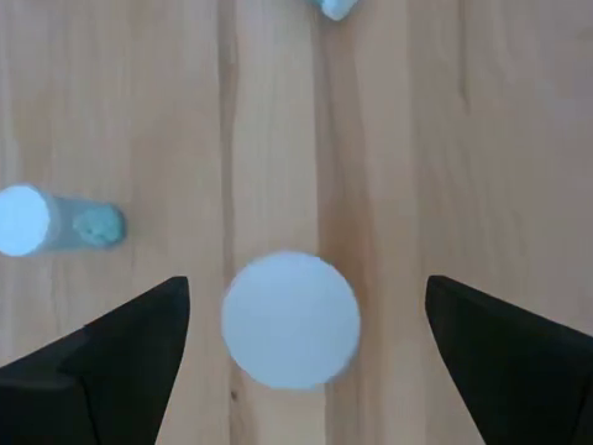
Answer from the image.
1. How far away from the viewer does point (486, 300) sit? In m, please. Number only.
0.089
2. How far is point (341, 99) from me, looking through this camera? In m, please. Number only.
0.198
3. Range to point (236, 202)? In m, please. Number only.
0.199
4. Work out how far point (211, 176) is from the camera's viewpoint. In m, please. Number only.
0.200
5. Please tell me the depth of point (167, 165) as seen from the camera. In m, please. Number only.
0.201
6. If I'm looking through this camera, how far away is point (120, 76)? In m, please. Number only.
0.204
